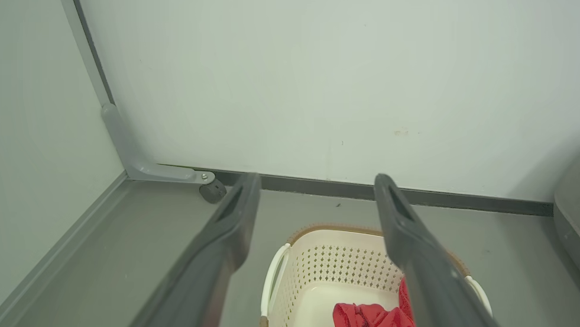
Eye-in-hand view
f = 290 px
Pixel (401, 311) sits 0.447 m from the camera.
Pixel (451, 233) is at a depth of 0.672 m.
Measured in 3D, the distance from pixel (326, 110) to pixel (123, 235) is 0.561 m.
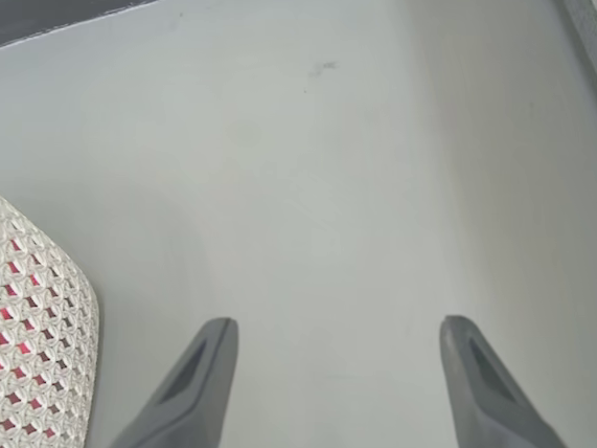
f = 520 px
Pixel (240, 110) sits 0.444 m from the camera.
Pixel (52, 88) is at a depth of 0.515 m.
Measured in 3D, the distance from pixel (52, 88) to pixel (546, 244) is 0.445 m.
